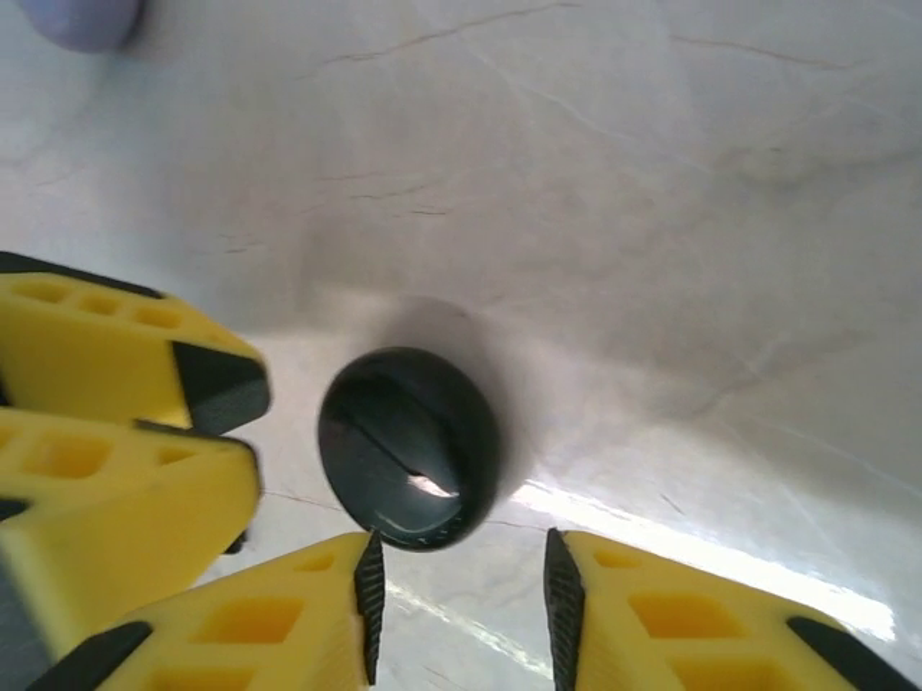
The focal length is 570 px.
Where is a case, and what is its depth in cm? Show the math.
Pixel: (411, 446)
Opposite edges: (337, 375), (481, 520)
Size in pixels = √((481 - 337)² + (520 - 375)²) = 204 px
Physical size ≈ 4.6 cm
Depth = focal length × physical size / size in pixels = 570 × 4.6 / 204 = 12.9 cm
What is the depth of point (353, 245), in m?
0.144
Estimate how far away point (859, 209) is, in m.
0.088
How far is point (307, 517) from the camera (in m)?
0.181
